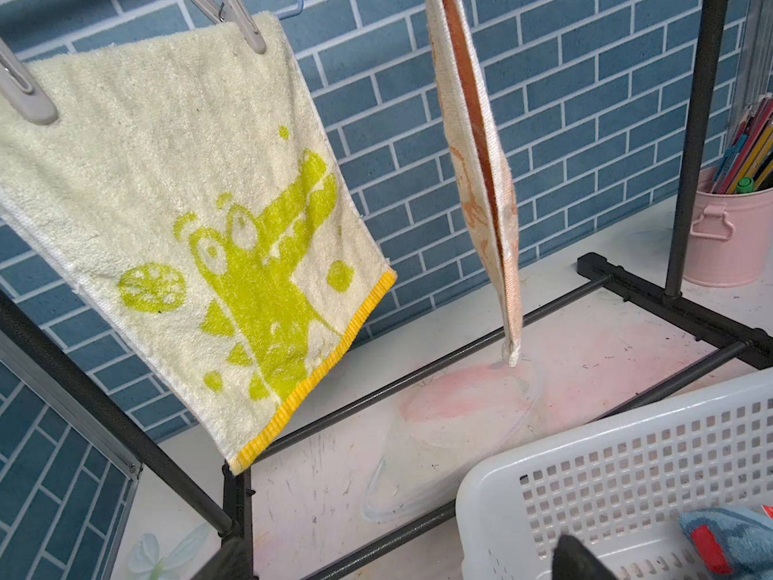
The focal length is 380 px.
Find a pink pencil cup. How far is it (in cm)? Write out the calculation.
Position in the image: (736, 230)
Opposite edges: (725, 287), (740, 194)
Size in pixels = sqrt((740 - 725)**2 + (287 - 194)**2) = 94 px
Actual size ~ 10.9 cm
Distance from the camera = focal length * actual size / size in pixels = 380 * 10.9 / 94 = 44.1 cm
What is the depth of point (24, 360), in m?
0.499
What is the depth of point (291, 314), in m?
0.325
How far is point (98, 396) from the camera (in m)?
0.320
